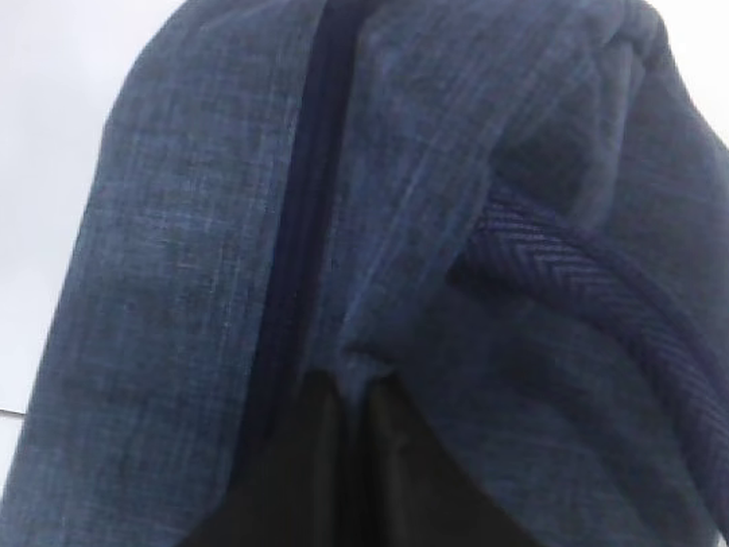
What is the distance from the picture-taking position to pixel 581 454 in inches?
5.03

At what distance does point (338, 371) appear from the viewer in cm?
10.9

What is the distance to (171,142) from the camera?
0.113 meters

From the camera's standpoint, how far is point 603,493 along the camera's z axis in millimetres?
129

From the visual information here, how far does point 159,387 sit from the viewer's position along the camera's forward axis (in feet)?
0.358

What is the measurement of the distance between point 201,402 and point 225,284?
0.77 inches

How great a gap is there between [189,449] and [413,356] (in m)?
0.040

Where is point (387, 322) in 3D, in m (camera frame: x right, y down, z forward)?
(0.004, 0.008, 0.109)

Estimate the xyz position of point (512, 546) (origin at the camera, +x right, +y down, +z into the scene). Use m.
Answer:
(0.015, 0.028, 0.070)

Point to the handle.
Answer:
[608,298]

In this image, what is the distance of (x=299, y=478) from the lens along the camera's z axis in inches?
3.27

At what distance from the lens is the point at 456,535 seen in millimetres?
72

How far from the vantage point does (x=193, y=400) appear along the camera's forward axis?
0.109 meters

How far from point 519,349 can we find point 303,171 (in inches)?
2.04

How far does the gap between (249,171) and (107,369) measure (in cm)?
4.1
